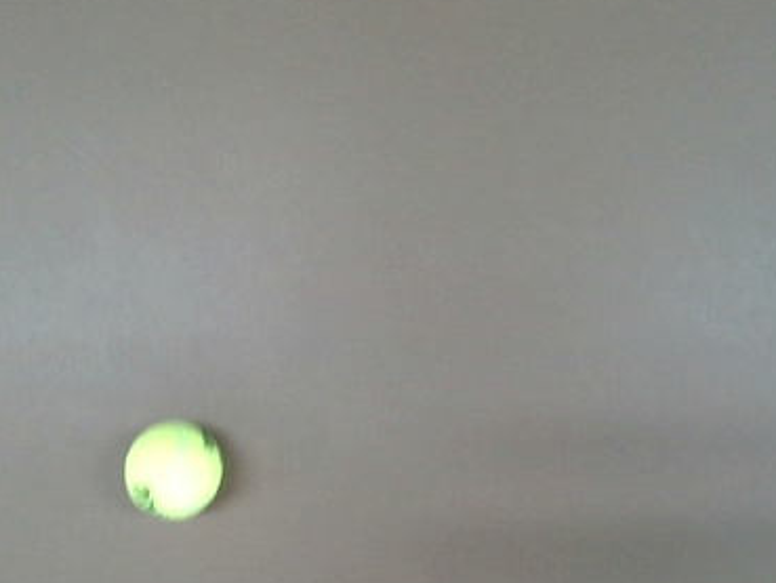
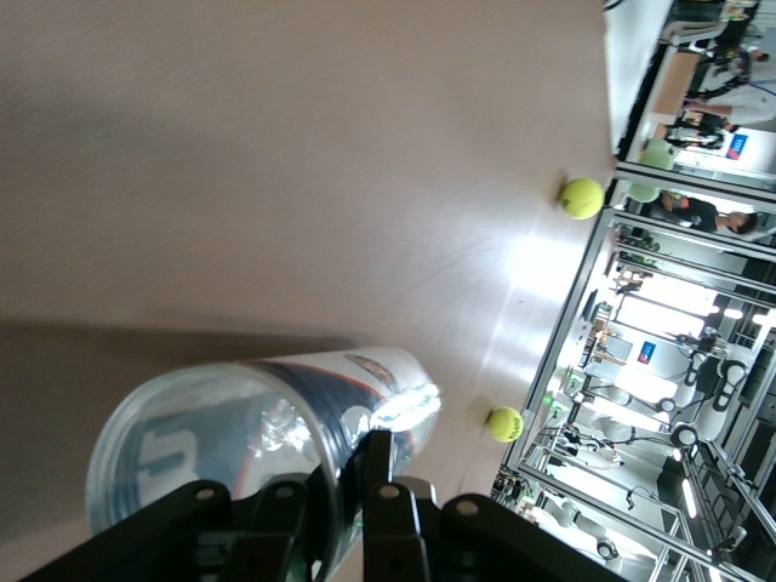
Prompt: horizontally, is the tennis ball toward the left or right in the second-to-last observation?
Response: Left

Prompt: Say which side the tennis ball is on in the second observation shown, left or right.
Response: Right

